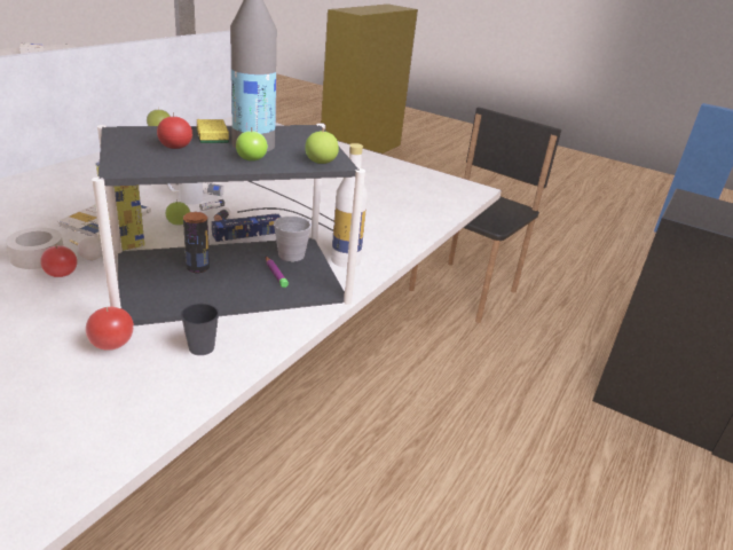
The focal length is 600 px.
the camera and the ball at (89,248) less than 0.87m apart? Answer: No
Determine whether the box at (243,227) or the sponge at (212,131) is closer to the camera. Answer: The sponge is closer.
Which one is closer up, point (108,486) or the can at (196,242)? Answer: Pretty sure it's point (108,486).
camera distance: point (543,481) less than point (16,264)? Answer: No
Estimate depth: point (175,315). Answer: I'd say 1.23m.
